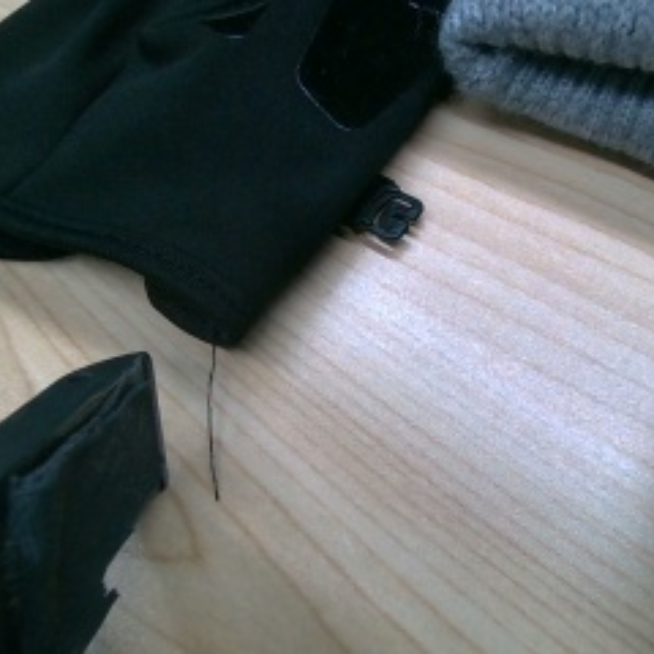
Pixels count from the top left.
Which side of centre would the black glove appear on in a copy of this photo wrongly mirrored left-to-right twice, right or left?
A: right
B: left
B
Is it false that the black glove sits left of the photo's centre?
A: no
B: yes
A
